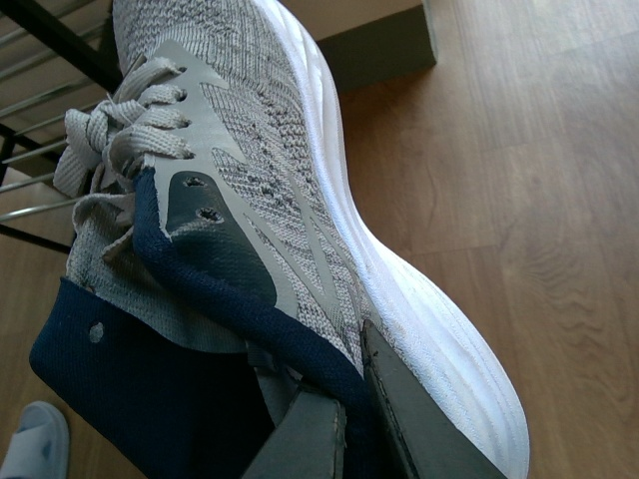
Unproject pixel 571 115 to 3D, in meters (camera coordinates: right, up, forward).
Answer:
(0.347, 0.178, 0.543)

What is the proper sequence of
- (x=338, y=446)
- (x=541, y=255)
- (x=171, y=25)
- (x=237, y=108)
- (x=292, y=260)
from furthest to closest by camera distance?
(x=541, y=255) → (x=171, y=25) → (x=237, y=108) → (x=292, y=260) → (x=338, y=446)

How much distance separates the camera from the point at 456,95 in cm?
61.8

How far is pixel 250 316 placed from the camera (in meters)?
0.07

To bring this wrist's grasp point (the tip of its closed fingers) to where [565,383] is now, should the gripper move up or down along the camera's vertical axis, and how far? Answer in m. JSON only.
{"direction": "down", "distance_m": 0.139}

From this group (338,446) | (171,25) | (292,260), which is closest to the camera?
(338,446)

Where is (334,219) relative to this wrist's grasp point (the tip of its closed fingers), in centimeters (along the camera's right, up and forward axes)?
(-0.3, 3.1, 3.4)

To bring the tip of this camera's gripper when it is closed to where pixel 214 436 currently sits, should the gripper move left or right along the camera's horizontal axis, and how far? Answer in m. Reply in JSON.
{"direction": "left", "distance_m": 0.035}

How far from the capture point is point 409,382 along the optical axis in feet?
0.25

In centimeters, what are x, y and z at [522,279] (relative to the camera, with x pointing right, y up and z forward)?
(25.8, -4.5, 50.3)

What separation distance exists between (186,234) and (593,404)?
523 mm

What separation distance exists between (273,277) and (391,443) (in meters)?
0.04

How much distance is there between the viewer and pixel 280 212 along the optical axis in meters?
0.10

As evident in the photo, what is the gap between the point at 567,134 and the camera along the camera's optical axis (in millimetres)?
537

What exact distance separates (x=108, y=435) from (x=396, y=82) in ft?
2.21

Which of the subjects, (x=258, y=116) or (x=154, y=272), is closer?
(x=154, y=272)

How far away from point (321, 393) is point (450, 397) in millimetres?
59

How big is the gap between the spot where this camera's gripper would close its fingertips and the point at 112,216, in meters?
0.07

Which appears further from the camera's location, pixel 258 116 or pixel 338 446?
pixel 258 116

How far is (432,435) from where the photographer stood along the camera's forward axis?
0.06 metres

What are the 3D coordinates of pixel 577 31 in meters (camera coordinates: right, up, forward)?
(0.376, 0.310, 0.574)

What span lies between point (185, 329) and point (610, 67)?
0.67 meters

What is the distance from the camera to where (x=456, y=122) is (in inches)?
23.84

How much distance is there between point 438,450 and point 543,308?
1.652 feet

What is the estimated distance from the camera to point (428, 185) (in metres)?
0.59

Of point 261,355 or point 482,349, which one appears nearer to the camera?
point 261,355

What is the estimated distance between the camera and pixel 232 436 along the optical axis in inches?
3.91
